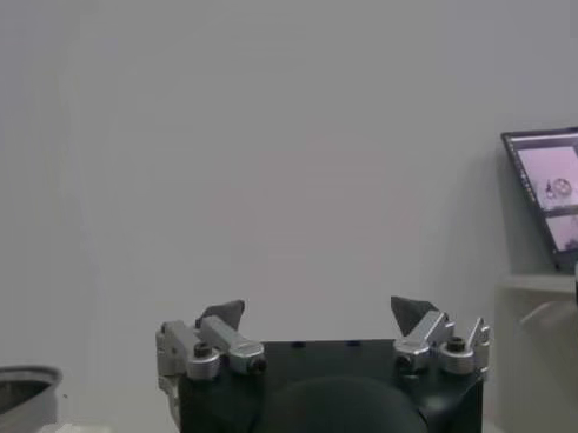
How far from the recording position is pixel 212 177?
603mm

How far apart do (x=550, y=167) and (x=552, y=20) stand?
11.57 inches

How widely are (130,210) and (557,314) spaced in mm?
650

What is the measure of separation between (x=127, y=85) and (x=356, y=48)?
0.368 metres

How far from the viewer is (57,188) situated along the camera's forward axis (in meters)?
0.582

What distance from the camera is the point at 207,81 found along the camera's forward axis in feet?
2.015

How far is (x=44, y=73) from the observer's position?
0.593m

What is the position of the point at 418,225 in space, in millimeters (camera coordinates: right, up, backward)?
(214, -15, -628)

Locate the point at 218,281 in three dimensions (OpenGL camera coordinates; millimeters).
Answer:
(-106, -99, -592)

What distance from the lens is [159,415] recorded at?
57.3 centimetres

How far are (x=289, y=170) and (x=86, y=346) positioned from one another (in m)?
0.396

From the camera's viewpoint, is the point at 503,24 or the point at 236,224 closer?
the point at 236,224

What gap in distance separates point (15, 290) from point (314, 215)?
1.463ft

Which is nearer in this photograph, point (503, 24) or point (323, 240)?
point (323, 240)

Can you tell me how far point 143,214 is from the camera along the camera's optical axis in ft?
1.935

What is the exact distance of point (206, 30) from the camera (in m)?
0.622

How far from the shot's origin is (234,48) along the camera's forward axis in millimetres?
624

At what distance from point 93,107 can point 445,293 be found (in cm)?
62.1

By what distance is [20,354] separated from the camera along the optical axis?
562 millimetres

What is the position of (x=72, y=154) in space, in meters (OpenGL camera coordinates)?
(-0.319, 0.091, -0.587)

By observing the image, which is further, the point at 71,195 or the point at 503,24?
the point at 503,24
